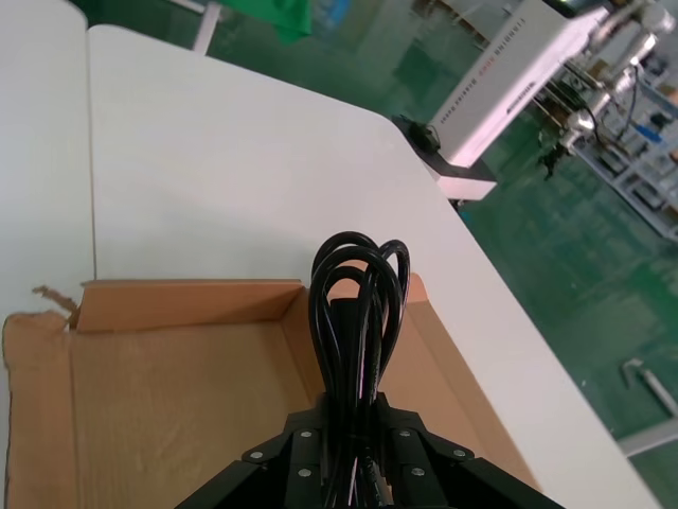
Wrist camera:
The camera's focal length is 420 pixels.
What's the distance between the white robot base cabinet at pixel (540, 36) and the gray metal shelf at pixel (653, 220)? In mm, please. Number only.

3245

